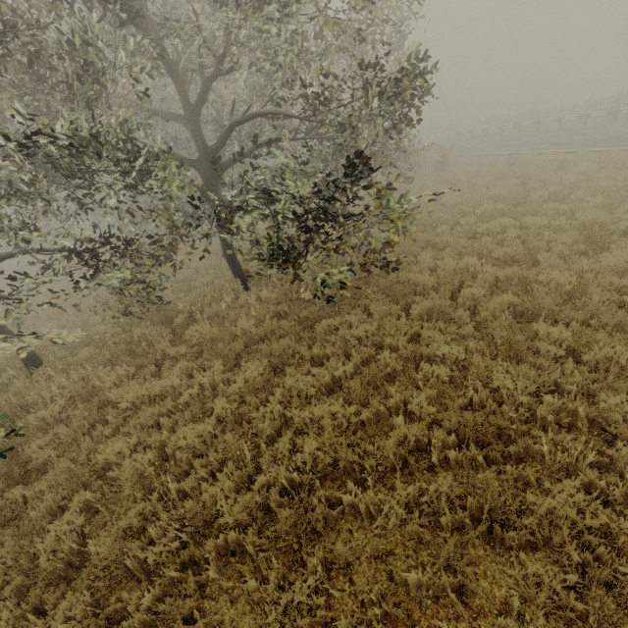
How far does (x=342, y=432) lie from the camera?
4469 millimetres

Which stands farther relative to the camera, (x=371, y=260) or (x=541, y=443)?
(x=371, y=260)

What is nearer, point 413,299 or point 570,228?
point 413,299

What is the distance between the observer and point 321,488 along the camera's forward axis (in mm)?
4238

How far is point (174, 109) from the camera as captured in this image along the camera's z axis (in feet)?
51.6

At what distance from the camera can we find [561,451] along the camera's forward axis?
154 inches

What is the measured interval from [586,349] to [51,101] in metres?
9.66

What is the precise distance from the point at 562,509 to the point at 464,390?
2.29 meters

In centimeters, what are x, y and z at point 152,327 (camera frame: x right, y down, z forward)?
(-461, 38, 897)

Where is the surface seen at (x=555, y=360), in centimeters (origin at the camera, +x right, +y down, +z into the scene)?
(400, 77, 520)

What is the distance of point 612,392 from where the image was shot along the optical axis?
4422 millimetres

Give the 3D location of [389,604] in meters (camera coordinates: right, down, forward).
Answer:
(0.73, 2.83, 3.06)

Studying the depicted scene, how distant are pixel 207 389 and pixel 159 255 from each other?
3862mm

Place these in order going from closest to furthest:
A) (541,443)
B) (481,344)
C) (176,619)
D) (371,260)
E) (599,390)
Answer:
(176,619)
(541,443)
(599,390)
(481,344)
(371,260)

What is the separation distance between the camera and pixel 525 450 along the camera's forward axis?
3.93 metres

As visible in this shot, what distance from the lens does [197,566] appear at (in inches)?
148

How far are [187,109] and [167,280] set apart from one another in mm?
4500

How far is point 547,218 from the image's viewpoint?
9.41 metres

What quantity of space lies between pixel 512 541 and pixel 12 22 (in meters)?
10.0

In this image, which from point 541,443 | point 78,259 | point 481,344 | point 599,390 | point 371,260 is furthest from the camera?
point 78,259

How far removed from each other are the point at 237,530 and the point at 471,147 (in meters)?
31.6

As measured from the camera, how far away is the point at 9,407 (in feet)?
22.5
